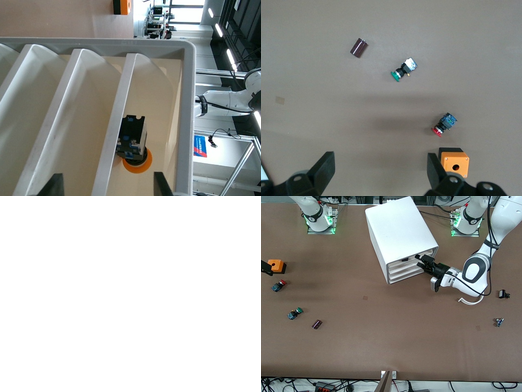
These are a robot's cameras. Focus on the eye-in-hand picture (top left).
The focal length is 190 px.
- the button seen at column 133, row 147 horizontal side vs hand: right
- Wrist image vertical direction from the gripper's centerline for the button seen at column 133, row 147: up
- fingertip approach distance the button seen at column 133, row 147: 0.9 inches
